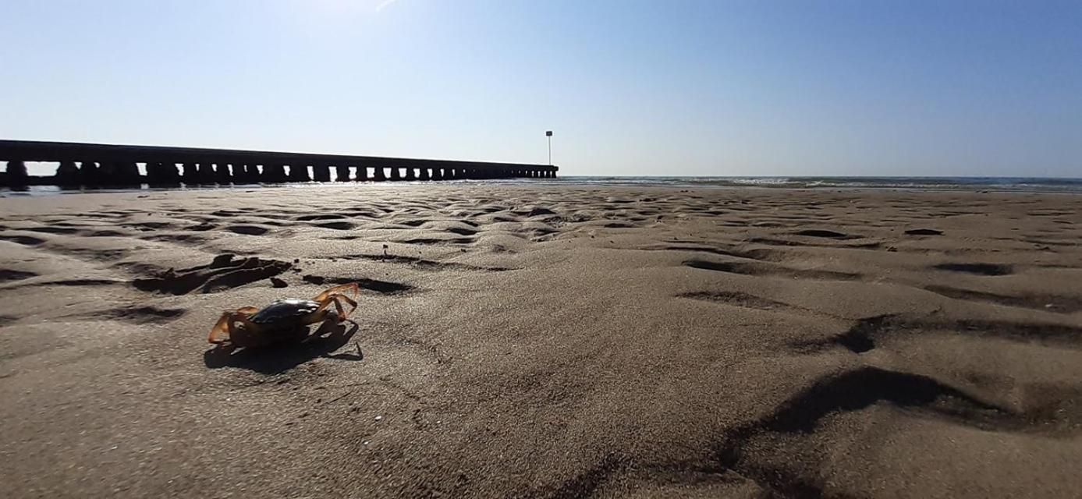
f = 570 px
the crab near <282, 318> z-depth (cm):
33.1
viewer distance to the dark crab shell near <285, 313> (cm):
33.3
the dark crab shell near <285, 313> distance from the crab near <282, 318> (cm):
0.4
